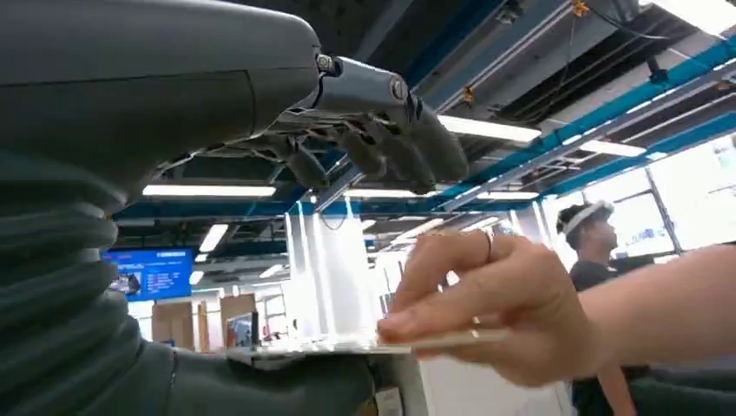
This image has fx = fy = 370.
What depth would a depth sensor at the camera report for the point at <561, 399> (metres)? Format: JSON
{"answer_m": 0.49}
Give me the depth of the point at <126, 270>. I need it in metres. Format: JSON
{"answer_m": 5.37}
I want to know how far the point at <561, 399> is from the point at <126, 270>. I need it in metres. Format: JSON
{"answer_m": 6.25}
